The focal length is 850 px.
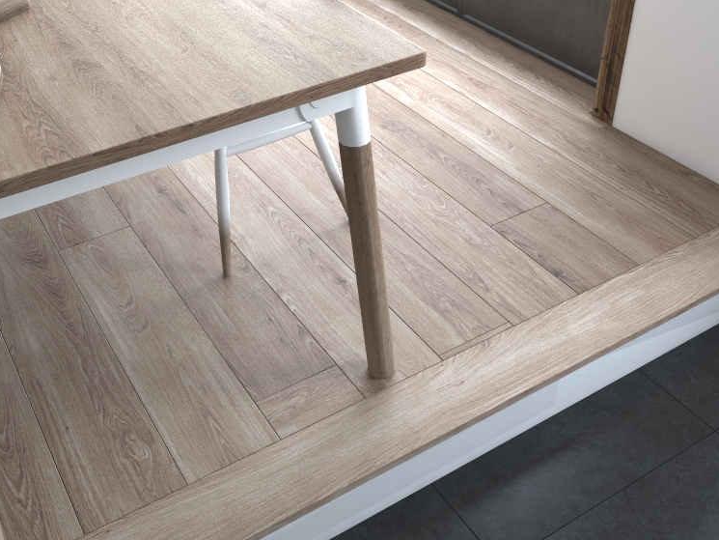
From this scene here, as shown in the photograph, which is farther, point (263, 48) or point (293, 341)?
point (293, 341)

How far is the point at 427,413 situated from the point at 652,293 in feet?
2.19

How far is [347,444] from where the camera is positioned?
171cm

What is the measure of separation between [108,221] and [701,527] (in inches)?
62.5

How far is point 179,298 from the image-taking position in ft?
6.72

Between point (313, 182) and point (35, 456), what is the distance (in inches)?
43.1

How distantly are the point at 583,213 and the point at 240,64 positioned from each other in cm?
125

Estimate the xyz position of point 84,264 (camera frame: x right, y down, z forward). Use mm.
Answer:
(-703, -14, 2154)

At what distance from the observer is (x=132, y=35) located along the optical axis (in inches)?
57.1

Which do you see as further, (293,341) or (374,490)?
(293,341)

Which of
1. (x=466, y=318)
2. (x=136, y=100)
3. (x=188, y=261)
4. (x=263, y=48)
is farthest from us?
(x=188, y=261)

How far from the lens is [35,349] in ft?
6.29

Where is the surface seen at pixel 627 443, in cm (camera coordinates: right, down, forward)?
(57, 37, 189)

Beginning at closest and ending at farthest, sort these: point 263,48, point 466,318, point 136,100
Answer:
point 136,100 → point 263,48 → point 466,318

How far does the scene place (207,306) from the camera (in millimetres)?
2027

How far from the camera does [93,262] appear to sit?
216cm

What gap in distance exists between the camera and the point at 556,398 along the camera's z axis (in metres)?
1.92

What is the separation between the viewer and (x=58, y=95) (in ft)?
4.20

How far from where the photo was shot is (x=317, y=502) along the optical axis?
63.6 inches

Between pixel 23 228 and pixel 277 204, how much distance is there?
2.27ft

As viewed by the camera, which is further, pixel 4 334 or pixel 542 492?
pixel 4 334

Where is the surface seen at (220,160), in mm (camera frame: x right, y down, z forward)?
(-323, -253, 1955)

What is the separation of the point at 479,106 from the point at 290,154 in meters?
0.66
